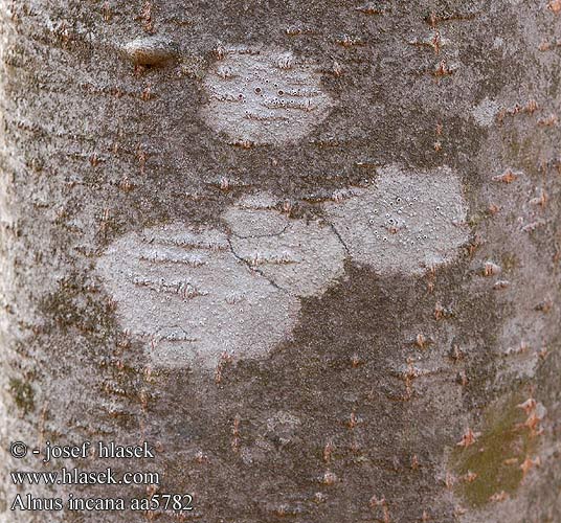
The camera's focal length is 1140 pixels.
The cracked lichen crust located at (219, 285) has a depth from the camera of twenty-nine centimetres.
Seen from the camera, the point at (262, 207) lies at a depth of twenty-nine centimetres.
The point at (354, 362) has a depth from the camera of twenty-nine centimetres.
